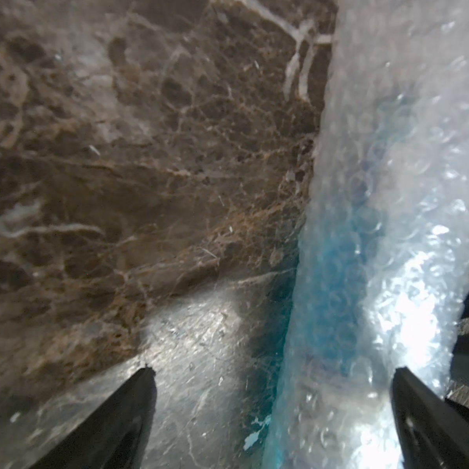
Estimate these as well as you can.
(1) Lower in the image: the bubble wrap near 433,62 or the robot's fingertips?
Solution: In the image, the robot's fingertips appear lower than the bubble wrap near 433,62.
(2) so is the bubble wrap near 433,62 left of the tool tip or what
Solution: no
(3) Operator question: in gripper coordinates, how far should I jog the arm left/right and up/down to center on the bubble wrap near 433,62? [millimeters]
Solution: Move the gripper 54 mm to the right and 97 mm up.
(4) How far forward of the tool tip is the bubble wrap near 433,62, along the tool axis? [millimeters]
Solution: The bubble wrap near 433,62 is 41 mm ahead.
